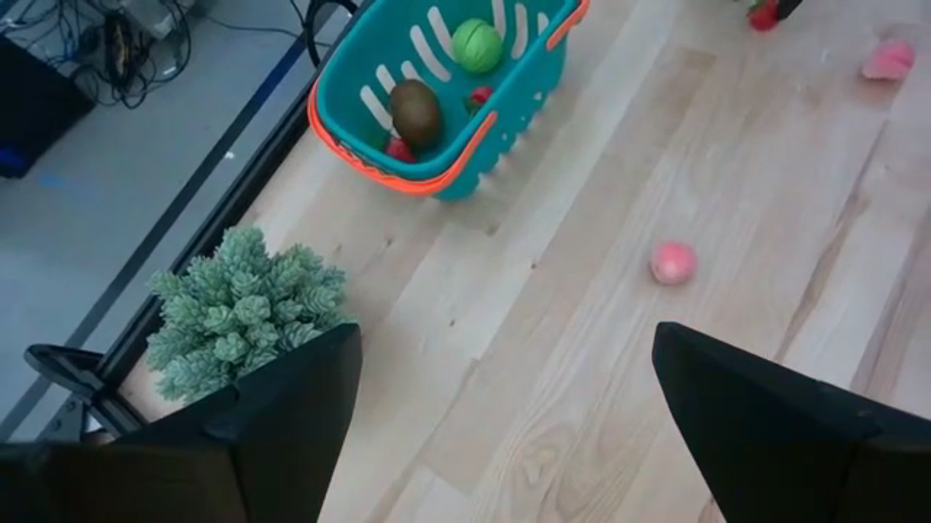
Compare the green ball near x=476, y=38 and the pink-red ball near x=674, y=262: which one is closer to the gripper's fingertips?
the pink-red ball

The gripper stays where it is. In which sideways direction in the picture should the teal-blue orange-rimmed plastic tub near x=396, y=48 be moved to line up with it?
right

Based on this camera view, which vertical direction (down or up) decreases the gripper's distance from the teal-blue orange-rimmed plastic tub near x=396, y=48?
up

